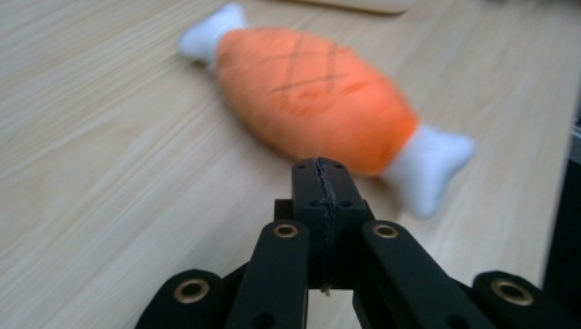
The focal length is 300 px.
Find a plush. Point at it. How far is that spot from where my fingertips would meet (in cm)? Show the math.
Where the fingertips would meet: at (317, 181), depth ~ 11.2 cm
Plush: at (317, 103), depth ~ 14.6 cm
Ahead = object depth - fingertip depth = 14.6 - 11.2 = 3.4 cm
Right of the fingertips ~ 0.3 cm
Down from the fingertips ~ -3.6 cm
Distance = sqrt(ahead**2 + right**2 + down**2) = sqrt(3.4**2 + 0.3**2 + (-3.6)**2) = 5.0 cm
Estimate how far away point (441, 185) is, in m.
0.152
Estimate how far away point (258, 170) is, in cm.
17.9
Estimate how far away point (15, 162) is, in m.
0.162
